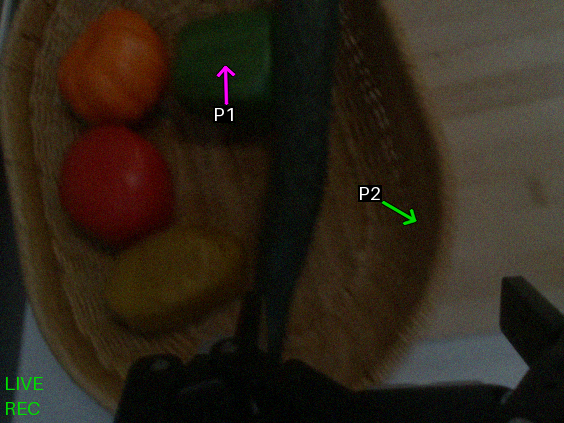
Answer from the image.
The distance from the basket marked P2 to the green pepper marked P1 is 15 cm.
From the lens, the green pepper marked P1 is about 33 cm away.
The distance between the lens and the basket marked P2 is 33 cm.
